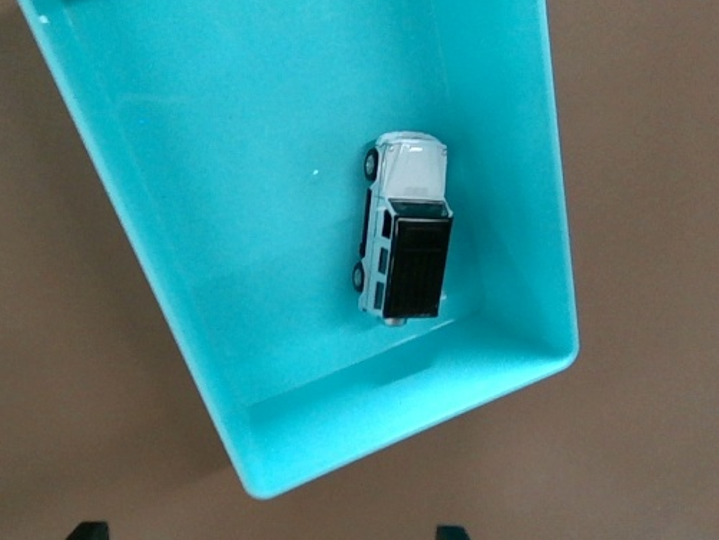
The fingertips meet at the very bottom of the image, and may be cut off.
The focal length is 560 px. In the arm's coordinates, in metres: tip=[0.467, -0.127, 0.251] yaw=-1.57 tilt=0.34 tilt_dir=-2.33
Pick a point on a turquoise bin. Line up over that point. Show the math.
Turquoise bin: at (229, 108)
Where the gripper would land: (204, 302)
Gap right in the picture: about 0.025 m
Gap up in the picture: about 0.129 m
Picture right, in the arm's axes = (cos(yaw), sin(yaw)) = (cos(-1.57), sin(-1.57)) = (0.001, -1.000)
Picture up, in the arm's axes = (-sin(yaw), cos(yaw)) = (1.000, 0.001)
Move = gap right * picture right + gap up * picture up = 0.025 * (0.001, -1.000) + 0.129 * (1.000, 0.001) = (0.129, -0.025) m
Goal = tip + move = (0.467, -0.127) + (0.129, -0.025) = (0.596, -0.152) m
Length of the move = sqrt(0.129^2 + (-0.025)^2) = 0.131 m
Lined up before moving (within 0.02 m)? 0.131 >= 0.02, so no
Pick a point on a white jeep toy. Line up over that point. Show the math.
White jeep toy: at (398, 275)
Where the gripper would land: (204, 302)
Gap right in the picture: about 0.126 m
Gap up in the picture: about 0.023 m
Picture right, in the arm's axes = (cos(yaw), sin(yaw)) = (cos(-1.57), sin(-1.57)) = (0.001, -1.000)
Picture up, in the arm's axes = (-sin(yaw), cos(yaw)) = (1.000, 0.001)
Move = gap right * picture right + gap up * picture up = 0.126 * (0.001, -1.000) + 0.023 * (1.000, 0.001) = (0.023, -0.126) m
Goal = tip + move = (0.467, -0.127) + (0.023, -0.126) = (0.490, -0.253) m
Length of the move = sqrt(0.023^2 + (-0.126)^2) = 0.128 m
Lined up before moving (within 0.02 m)? 0.128 >= 0.02, so no
